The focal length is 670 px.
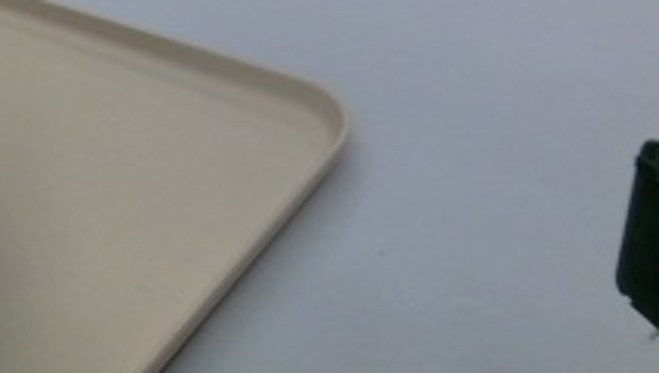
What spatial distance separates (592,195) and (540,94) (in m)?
0.071

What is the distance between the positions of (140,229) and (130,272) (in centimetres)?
2.0

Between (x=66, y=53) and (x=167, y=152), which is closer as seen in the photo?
(x=167, y=152)

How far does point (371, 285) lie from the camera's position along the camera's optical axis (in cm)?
22.4

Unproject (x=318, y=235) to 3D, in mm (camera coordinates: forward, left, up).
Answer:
(240, 5, -17)

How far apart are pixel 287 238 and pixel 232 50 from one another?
13.5cm

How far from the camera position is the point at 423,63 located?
33.4cm

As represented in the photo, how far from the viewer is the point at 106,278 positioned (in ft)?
0.699

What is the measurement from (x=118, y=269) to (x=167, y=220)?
0.088 ft

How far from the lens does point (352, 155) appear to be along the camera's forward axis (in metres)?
0.275

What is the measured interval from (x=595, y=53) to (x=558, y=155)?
9.5 cm

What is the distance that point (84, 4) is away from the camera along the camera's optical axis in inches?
14.48

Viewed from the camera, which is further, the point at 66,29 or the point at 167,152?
the point at 66,29

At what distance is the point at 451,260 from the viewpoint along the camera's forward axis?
235mm

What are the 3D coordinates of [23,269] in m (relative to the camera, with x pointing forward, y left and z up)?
(0.213, 0.101, -0.028)

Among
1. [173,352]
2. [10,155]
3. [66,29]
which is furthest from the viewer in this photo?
[66,29]

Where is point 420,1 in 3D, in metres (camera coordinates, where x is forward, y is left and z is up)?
(0.388, -0.051, 0.107)

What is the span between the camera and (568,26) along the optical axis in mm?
372

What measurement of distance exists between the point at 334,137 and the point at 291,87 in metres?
0.035

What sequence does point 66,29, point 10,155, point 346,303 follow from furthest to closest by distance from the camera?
1. point 66,29
2. point 10,155
3. point 346,303

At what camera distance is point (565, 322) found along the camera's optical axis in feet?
0.716

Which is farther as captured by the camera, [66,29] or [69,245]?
[66,29]

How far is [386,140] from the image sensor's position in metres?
0.284
